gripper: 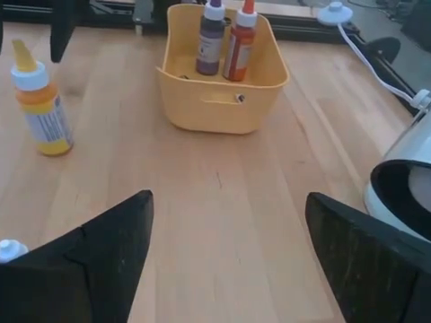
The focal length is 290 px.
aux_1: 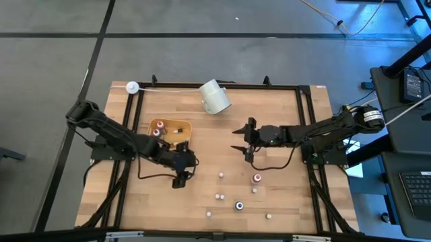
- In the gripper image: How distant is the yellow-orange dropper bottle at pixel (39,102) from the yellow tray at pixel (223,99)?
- approx 17.2 centimeters
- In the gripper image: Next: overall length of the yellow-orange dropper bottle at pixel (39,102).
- I'd put the yellow-orange dropper bottle at pixel (39,102) at 10.8 centimeters.
